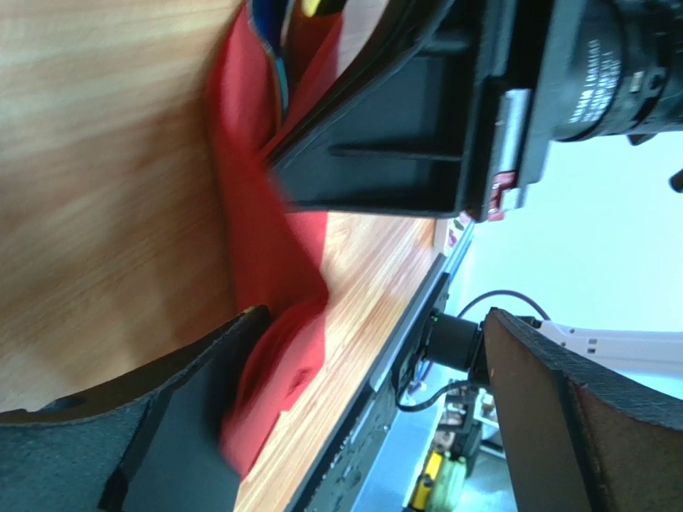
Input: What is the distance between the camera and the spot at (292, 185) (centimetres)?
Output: Approximately 17.4 centimetres.
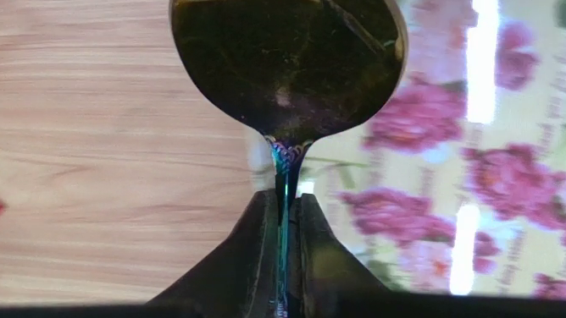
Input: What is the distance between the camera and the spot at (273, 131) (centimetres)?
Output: Approximately 11.5 centimetres.
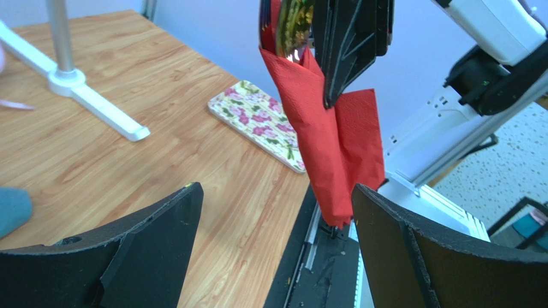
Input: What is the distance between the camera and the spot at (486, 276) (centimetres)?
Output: Approximately 5.4 centimetres.
